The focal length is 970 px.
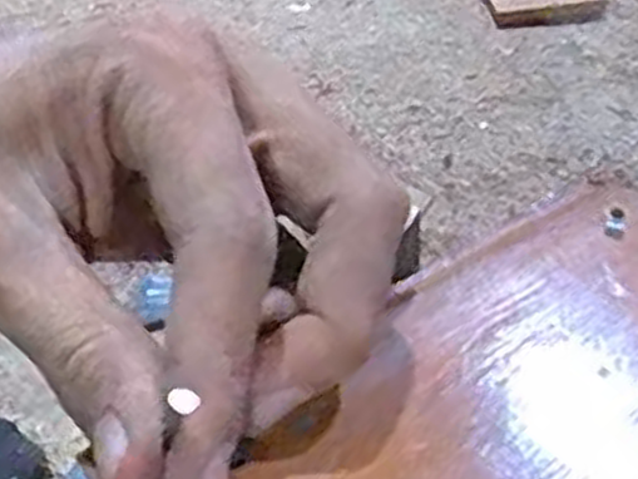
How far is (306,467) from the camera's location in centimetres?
18.8

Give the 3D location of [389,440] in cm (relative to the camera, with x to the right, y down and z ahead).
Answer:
(1.4, 4.0, 19.4)

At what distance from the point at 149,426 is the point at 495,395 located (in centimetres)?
7.6

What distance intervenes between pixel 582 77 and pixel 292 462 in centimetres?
47.3

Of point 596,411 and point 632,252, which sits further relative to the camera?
point 632,252

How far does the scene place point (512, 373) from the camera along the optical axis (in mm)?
209

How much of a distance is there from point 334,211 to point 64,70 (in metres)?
0.06

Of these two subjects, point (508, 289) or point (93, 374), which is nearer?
point (93, 374)

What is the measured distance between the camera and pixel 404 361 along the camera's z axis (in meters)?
0.21

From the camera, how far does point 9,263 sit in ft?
0.61

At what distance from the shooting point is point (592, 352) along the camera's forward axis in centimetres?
21.5

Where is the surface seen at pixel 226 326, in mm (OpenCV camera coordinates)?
(-16, 15, 172)

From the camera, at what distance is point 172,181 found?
0.18 m

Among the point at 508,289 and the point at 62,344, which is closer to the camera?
the point at 62,344

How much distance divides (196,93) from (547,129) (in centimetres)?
41.5

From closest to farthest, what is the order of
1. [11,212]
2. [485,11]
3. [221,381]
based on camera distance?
[221,381] < [11,212] < [485,11]

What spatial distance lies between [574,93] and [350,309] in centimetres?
44.6

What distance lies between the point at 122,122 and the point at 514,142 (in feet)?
1.31

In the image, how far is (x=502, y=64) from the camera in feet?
2.03

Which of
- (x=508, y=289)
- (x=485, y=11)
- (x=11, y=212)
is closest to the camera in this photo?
(x=11, y=212)

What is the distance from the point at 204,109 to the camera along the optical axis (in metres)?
0.18

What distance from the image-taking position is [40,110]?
0.627 ft

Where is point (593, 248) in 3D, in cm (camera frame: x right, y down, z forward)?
(6.8, 0.2, 23.8)
